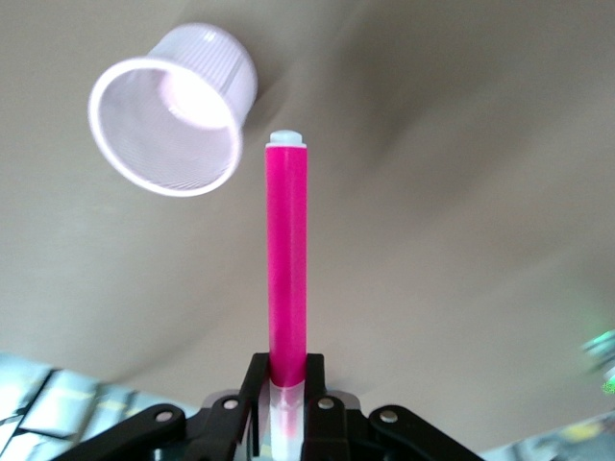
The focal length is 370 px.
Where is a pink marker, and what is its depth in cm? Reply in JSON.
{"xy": [286, 151], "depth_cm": 12.1}
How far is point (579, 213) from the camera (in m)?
0.373
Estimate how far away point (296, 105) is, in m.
0.303
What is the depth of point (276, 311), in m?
0.137
